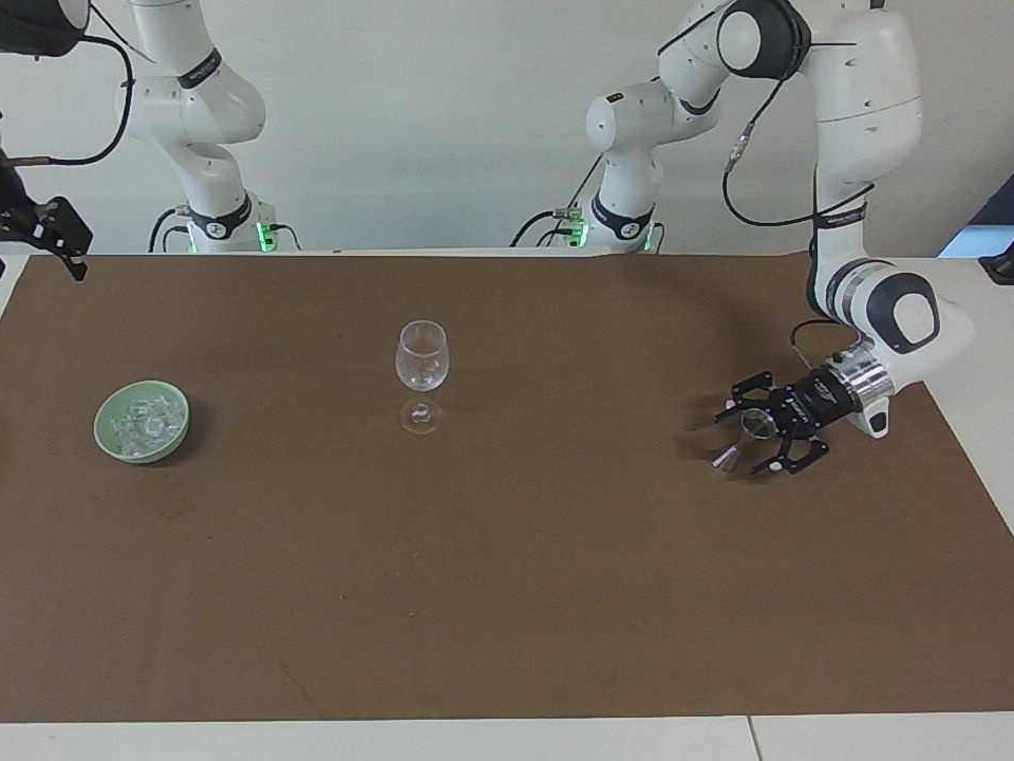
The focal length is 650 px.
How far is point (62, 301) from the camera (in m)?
1.166
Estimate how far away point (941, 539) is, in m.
0.938
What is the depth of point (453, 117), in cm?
169.5
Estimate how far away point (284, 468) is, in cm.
97.7
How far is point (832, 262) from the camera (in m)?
0.948
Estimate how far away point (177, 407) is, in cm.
99.5
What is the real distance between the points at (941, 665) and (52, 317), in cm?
143.8
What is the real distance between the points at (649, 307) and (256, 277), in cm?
72.3
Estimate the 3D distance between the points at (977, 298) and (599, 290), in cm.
71.9
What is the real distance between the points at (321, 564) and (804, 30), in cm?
90.8
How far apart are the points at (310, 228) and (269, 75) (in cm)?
48.3
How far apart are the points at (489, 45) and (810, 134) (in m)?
0.914
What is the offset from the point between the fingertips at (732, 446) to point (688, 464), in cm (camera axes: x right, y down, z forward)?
-5.7, 3.0, 2.4
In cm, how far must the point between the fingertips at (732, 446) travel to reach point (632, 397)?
16.9
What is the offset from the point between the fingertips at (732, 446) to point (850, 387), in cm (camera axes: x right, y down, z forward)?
13.5, -8.9, -6.2
